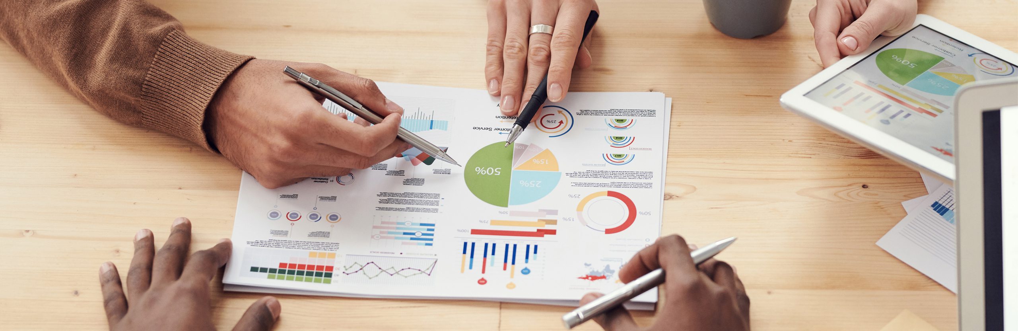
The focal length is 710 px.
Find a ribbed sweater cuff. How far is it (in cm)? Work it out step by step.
Location: (184, 86)
Opposite edges: (163, 131), (204, 44)
Span in pixels = √((204 - 163)² + (131 - 44)²) = 96 px
True span ≈ 6.9 cm
Depth = focal length × true span / span in pixels = 710 × 6.9 / 96 = 51.0 cm
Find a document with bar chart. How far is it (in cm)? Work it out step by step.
Location: (471, 208)
Opposite edges: (235, 251), (663, 171)
Span in pixels = √((663 - 235)² + (251 - 171)²) = 435 px
True span ≈ 29.3 cm
Depth = focal length × true span / span in pixels = 710 × 29.3 / 435 = 47.8 cm
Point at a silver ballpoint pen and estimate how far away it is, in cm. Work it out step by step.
Location: (364, 113)
Opposite edges: (285, 68), (458, 164)
Span in pixels = √((458 - 285)² + (164 - 68)²) = 198 px
True span ≈ 13.5 cm
Depth = focal length × true span / span in pixels = 710 × 13.5 / 198 = 48.4 cm
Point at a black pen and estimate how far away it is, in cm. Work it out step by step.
Location: (542, 93)
Opposite edges: (506, 146), (597, 12)
Span in pixels = √((597 - 506)² + (146 - 12)²) = 162 px
True span ≈ 11.5 cm
Depth = focal length × true span / span in pixels = 710 × 11.5 / 162 = 50.4 cm
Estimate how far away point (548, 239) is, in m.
0.461
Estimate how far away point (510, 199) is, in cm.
47.8
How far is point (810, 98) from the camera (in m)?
0.437
